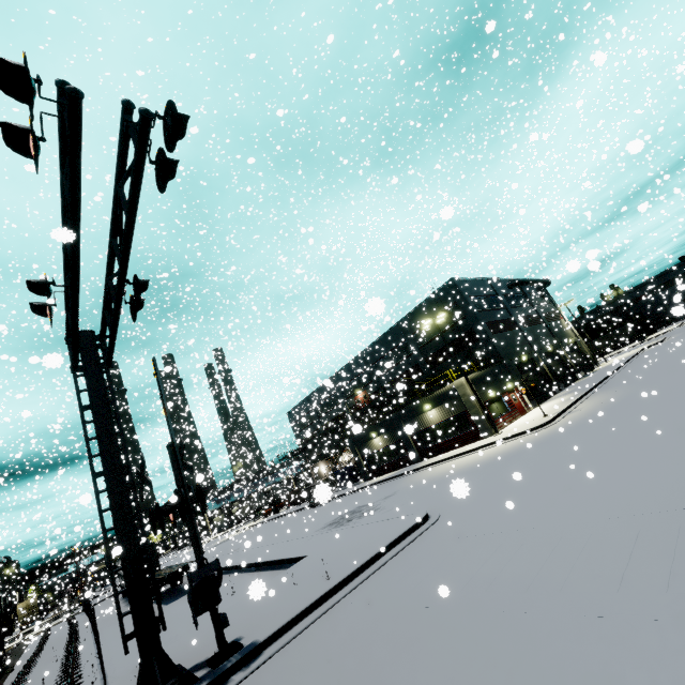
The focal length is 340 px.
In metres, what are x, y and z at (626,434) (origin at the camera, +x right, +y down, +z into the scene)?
(9.80, 3.16, 11.81)

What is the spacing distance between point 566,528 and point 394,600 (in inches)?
158

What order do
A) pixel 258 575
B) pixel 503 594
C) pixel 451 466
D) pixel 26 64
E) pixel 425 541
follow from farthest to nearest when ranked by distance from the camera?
pixel 451 466 > pixel 258 575 > pixel 425 541 > pixel 503 594 > pixel 26 64

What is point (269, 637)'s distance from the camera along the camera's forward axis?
26.4 feet

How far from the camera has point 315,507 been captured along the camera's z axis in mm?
37094

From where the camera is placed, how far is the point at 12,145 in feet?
15.4

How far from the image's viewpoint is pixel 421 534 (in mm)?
11250

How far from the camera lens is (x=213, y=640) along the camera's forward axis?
31.1ft

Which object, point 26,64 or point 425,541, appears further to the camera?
point 425,541

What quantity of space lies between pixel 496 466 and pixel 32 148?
727 inches

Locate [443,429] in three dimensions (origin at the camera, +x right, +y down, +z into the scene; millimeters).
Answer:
(8762, 7557, 29672)

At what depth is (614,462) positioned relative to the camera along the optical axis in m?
9.64

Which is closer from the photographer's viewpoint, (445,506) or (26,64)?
(26,64)

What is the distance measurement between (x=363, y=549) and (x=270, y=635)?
4230 millimetres

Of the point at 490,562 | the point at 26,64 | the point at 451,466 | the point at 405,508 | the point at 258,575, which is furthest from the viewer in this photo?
the point at 451,466

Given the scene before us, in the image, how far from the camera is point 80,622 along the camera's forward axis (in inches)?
1167

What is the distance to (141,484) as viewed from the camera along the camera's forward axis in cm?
907

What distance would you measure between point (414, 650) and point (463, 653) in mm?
965

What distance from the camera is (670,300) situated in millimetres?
76625

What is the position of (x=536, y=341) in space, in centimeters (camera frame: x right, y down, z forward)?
(2269, -6, 4000)

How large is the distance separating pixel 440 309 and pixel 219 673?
114 feet

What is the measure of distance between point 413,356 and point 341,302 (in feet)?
103

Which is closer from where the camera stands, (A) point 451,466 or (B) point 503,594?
(B) point 503,594
